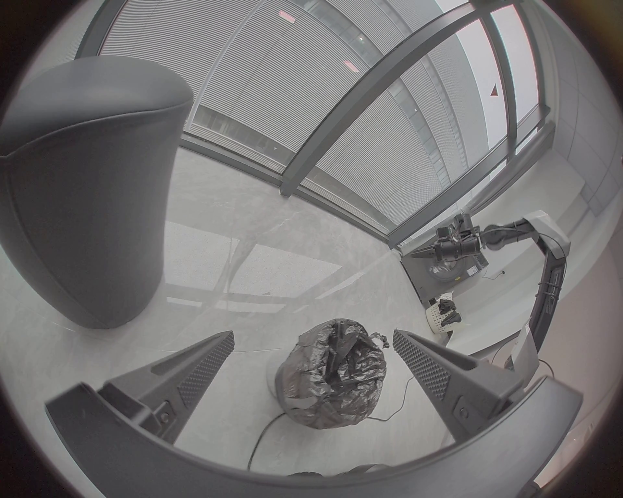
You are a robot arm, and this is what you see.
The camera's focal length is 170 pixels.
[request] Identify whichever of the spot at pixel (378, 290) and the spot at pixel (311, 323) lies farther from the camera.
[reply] spot at pixel (378, 290)
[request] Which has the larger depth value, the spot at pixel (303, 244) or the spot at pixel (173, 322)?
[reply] spot at pixel (303, 244)
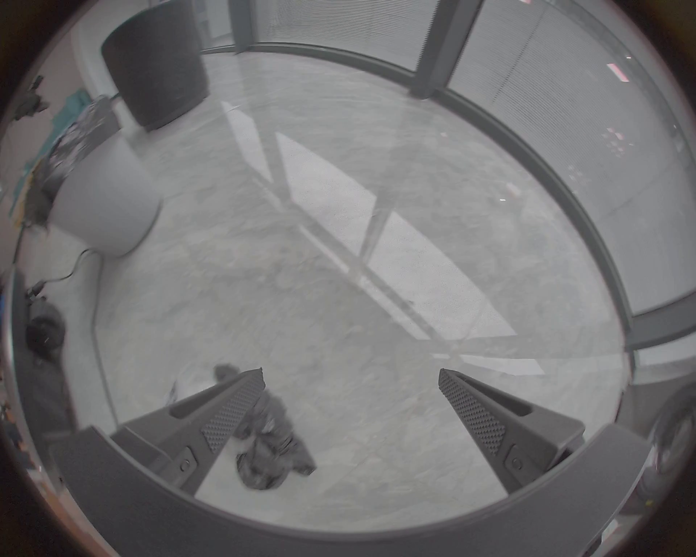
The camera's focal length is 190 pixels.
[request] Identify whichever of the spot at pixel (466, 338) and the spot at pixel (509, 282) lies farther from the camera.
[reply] spot at pixel (509, 282)
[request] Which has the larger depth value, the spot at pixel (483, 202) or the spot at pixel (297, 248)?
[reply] spot at pixel (483, 202)
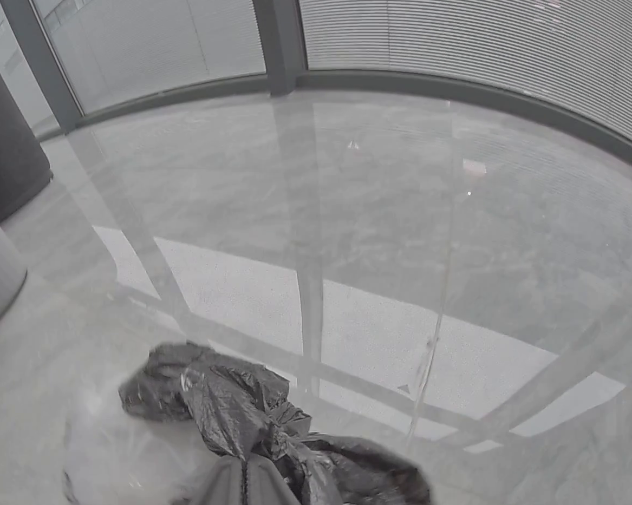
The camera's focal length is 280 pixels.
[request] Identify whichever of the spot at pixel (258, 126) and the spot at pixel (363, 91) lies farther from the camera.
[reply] spot at pixel (363, 91)
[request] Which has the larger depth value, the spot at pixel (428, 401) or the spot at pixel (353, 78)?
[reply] spot at pixel (353, 78)
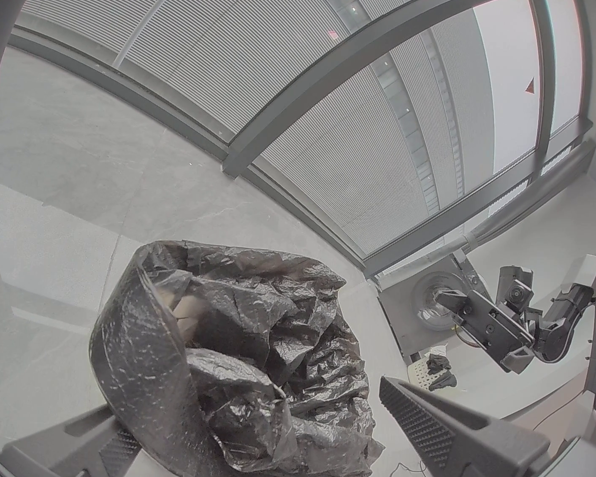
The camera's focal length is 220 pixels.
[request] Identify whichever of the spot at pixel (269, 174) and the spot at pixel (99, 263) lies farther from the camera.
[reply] spot at pixel (269, 174)
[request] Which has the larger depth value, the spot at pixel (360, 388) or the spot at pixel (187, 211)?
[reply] spot at pixel (187, 211)
